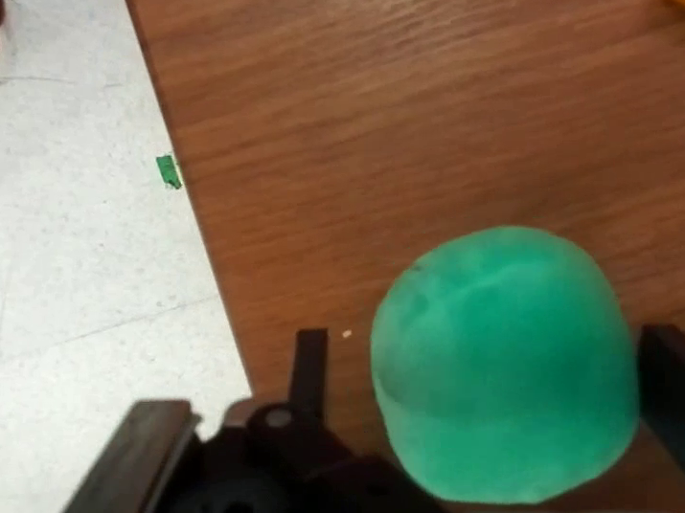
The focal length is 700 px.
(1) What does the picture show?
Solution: A rounded, soft-looking green object sits between dark gripper fingers above a brown wood-grain surface, with a pale speckled floor to the left.
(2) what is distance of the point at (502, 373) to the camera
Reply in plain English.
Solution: The camera is separated from the point at (502, 373) by 6 inches.
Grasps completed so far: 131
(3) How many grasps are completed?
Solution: 131 grasps
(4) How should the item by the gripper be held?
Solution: Gently, from both sides.
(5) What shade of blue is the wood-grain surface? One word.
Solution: Brown
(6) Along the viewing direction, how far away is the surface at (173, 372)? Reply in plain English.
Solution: The camera sees the surface at (173, 372) at a depth of 41 inches.
